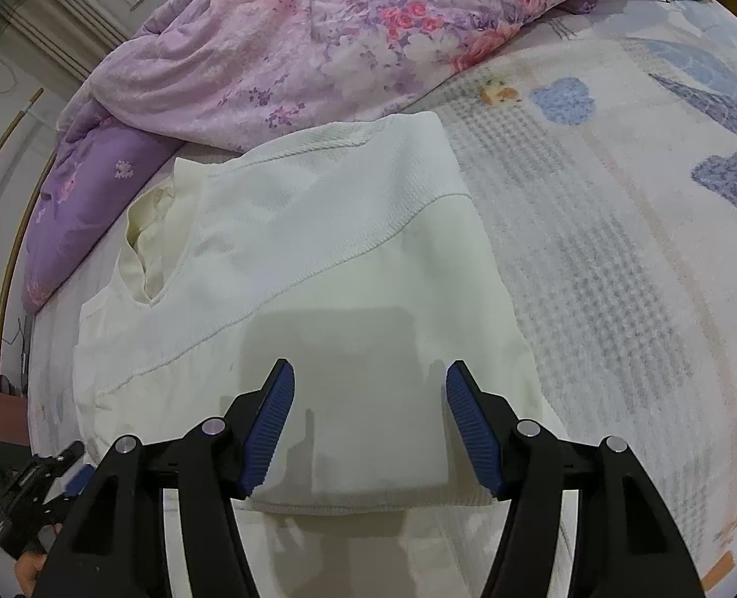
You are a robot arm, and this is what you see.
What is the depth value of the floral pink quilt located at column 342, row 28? 214 millimetres
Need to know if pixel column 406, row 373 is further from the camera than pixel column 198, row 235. No
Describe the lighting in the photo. The lighting is soft and somewhat dim, with faint shadows falling across the pale fabric.
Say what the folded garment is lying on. a pale patterned bedsheet
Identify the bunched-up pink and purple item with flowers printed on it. a floral quilt or blanket
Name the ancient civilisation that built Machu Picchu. the Inca
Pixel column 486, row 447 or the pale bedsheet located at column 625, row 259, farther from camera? The pale bedsheet located at column 625, row 259
